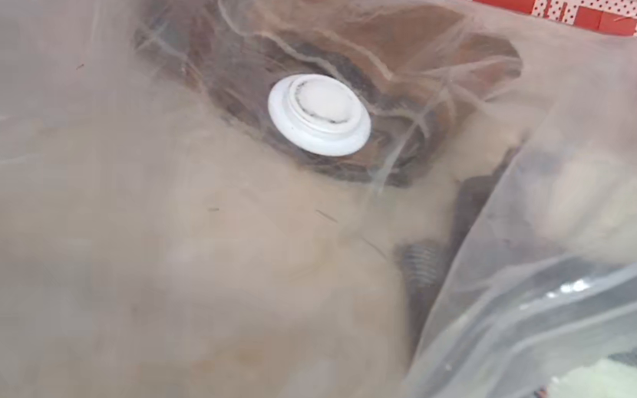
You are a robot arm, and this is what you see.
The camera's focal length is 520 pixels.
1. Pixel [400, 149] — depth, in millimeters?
Somewhere near 306 mm.
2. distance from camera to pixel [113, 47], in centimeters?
Depth: 35.7 cm.
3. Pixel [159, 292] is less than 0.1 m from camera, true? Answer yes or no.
No.
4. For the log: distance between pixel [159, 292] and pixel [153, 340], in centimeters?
About 2.1 cm, straight-line.
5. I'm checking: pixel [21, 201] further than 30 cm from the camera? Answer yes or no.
No.
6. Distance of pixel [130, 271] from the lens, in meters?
Roughly 0.234 m.
